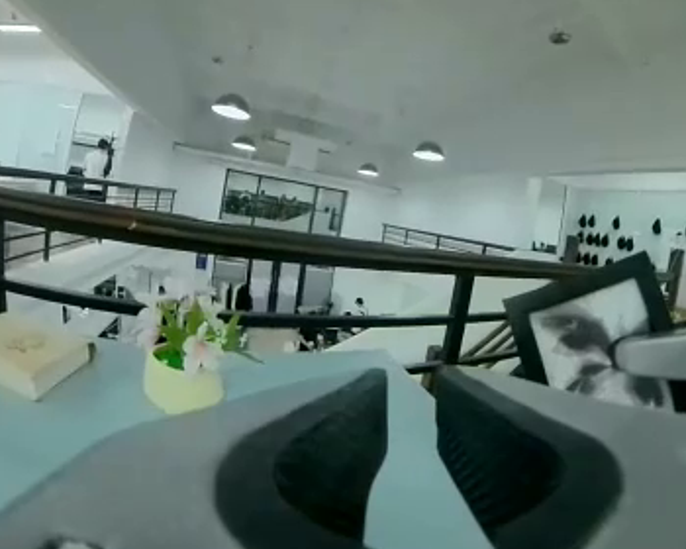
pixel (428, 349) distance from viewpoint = 2.9 m
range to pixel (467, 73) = 3.4 m
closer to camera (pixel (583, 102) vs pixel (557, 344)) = pixel (557, 344)
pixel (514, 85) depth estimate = 3.3 m
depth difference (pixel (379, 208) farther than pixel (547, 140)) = 3.4 m
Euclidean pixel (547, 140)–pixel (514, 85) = 1.0 m
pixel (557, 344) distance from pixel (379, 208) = 6.8 m
